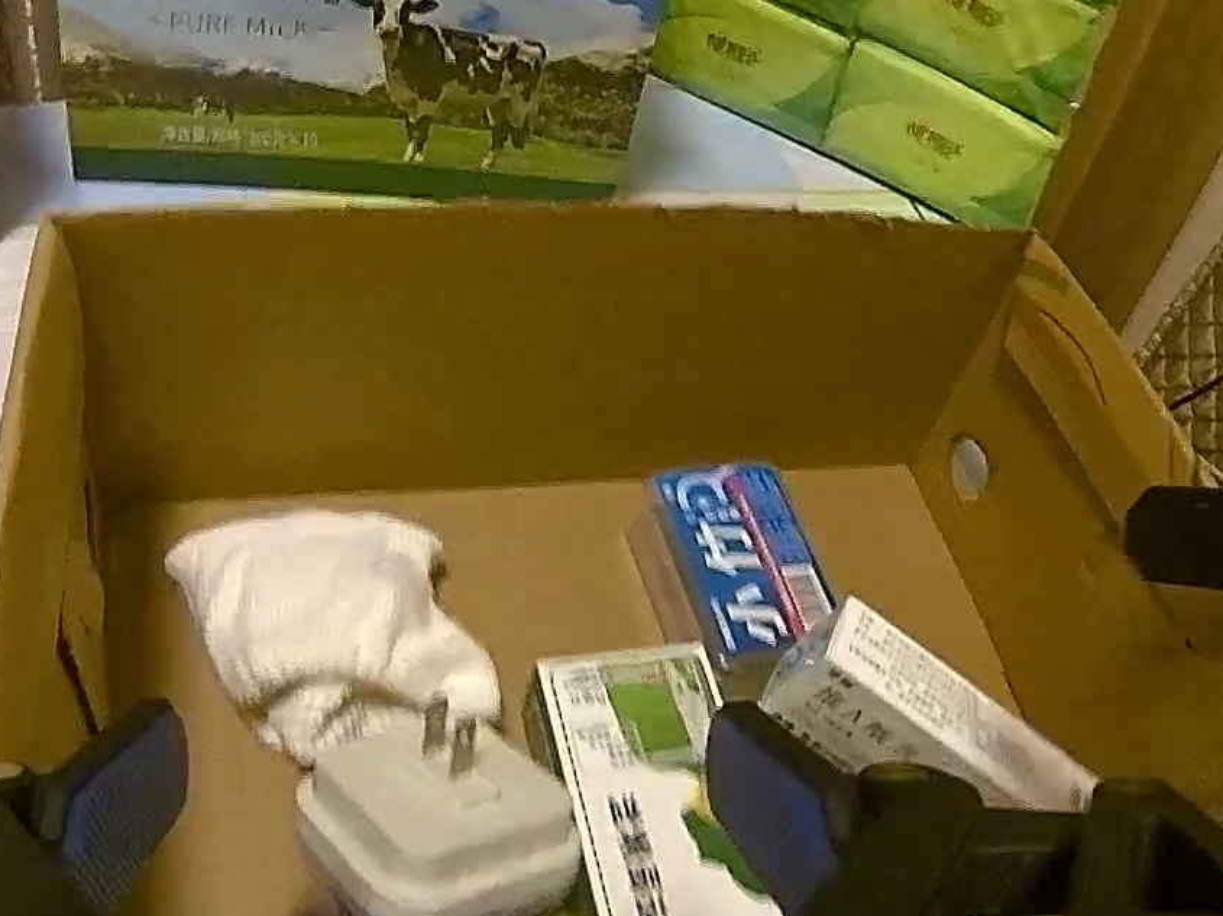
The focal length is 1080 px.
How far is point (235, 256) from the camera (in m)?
0.31
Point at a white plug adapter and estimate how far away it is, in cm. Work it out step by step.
Position in the image: (437, 834)
Edges: (298, 830), (578, 830)
Apparent size = 578 − 298 = 280 px
True size ≈ 7.4 cm
Depth = focal length × true size ÷ apparent size = 1080 × 7.4 ÷ 280 = 28.5 cm
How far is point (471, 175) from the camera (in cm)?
51.9
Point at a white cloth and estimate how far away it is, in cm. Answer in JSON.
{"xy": [336, 609], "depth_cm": 31.0}
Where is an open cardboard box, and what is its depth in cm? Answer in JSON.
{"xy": [481, 349], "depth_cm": 35.1}
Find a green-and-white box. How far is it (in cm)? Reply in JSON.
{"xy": [640, 783], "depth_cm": 30.1}
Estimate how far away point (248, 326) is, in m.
0.33
